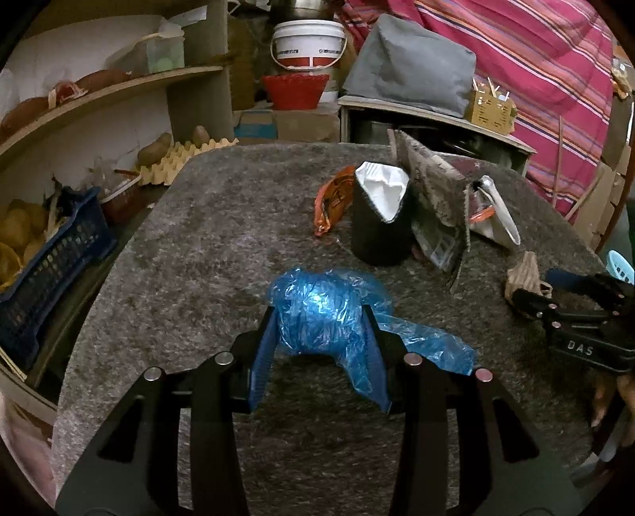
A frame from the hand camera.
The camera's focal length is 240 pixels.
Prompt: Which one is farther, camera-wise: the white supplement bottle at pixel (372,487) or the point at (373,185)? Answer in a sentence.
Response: I can't tell, because I don't see any white supplement bottle.

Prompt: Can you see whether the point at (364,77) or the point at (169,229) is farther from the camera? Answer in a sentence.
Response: I think the point at (364,77).

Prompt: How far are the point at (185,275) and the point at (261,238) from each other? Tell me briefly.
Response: Just about 83 mm.

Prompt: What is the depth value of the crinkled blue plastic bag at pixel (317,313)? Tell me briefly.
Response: Depth: 106 mm.

